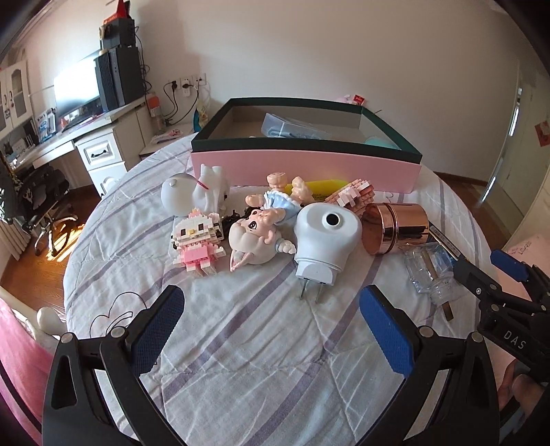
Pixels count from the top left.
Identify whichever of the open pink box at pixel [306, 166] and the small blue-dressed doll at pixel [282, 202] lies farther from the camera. the open pink box
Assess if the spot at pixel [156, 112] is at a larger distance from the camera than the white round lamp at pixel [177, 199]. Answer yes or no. yes
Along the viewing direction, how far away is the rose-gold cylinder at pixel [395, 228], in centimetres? approx. 14.9 cm
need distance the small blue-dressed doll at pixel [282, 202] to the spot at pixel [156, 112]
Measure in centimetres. approx. 137.0 cm
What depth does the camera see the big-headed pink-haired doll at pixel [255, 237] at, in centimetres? approx. 15.1 cm
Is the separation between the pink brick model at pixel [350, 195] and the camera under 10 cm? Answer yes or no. no
